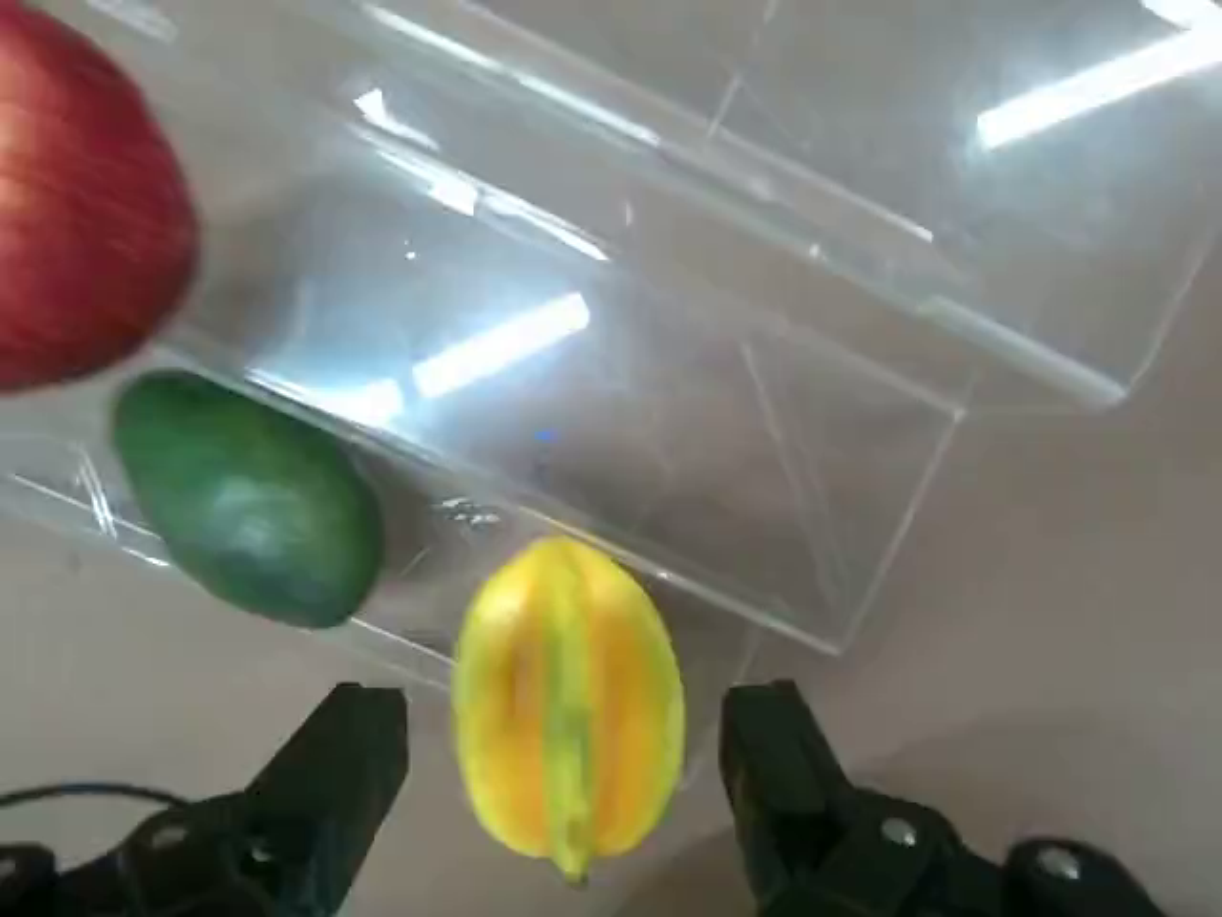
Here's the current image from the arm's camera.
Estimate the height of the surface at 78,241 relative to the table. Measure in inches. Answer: 5.8
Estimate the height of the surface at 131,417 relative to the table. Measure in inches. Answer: 2.6
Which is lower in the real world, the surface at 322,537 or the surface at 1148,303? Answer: surface at 1148,303
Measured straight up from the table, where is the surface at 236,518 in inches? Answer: 3.2
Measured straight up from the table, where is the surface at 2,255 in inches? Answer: 6.1
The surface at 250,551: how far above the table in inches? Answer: 3.2
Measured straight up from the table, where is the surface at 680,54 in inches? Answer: 0.0
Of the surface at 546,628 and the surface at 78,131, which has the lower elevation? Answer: surface at 546,628
